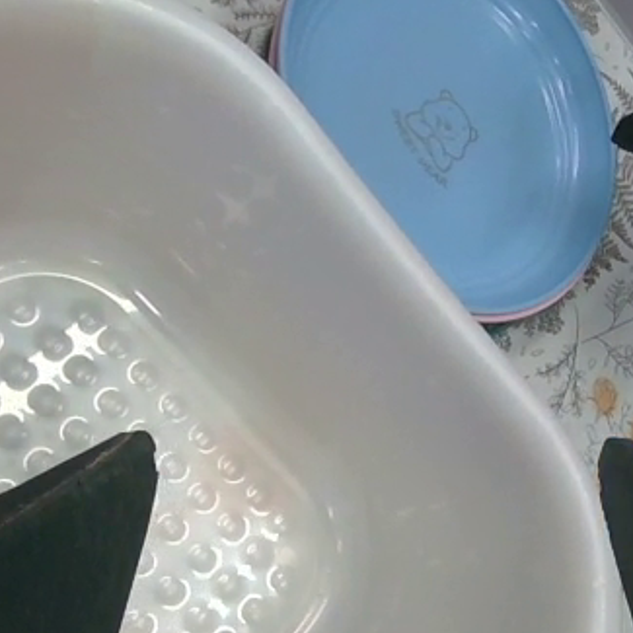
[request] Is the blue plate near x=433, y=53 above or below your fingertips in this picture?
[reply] Above
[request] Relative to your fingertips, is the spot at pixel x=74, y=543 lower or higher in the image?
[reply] Lower
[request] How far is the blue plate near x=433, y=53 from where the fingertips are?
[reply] Approximately 293 millimeters
